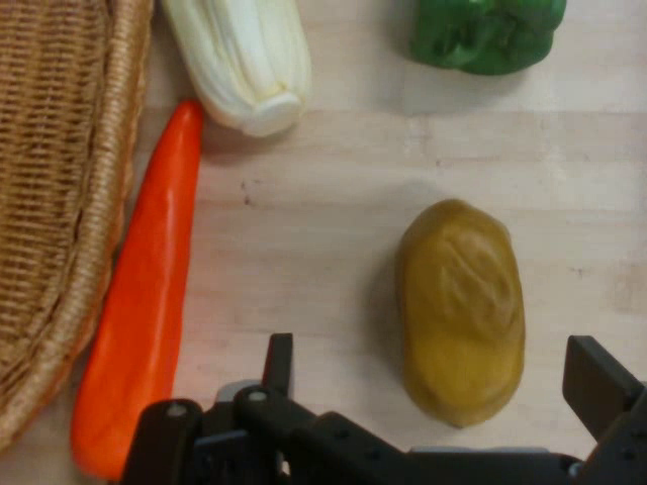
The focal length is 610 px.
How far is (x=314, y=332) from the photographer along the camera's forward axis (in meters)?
0.29

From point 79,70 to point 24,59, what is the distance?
30 mm

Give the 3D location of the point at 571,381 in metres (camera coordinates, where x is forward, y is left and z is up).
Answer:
(0.165, -0.066, -0.037)

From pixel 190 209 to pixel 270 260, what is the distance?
0.04m

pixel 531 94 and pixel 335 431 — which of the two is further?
pixel 531 94

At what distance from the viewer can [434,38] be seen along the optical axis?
27.7 centimetres

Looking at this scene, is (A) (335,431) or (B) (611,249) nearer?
(A) (335,431)

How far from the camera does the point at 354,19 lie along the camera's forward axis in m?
0.31

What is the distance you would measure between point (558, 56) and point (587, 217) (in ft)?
0.26

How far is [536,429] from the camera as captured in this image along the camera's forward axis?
274 mm

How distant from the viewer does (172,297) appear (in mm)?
270

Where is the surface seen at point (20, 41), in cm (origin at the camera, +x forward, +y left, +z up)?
(30.8, 15.2, 10.0)

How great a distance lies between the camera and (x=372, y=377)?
28.2cm

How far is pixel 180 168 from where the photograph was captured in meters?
0.28

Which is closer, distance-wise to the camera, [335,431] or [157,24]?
[335,431]

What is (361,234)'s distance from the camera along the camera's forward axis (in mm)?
292

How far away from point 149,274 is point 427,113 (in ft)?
0.49

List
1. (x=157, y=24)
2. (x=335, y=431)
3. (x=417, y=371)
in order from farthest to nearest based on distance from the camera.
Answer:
(x=157, y=24)
(x=417, y=371)
(x=335, y=431)

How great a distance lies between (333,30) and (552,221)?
0.14 meters

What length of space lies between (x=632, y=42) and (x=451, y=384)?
190 millimetres

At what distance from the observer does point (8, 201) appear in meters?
0.29

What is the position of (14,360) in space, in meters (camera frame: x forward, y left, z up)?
(0.274, 0.137, -0.053)

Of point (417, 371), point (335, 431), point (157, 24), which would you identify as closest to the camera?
point (335, 431)
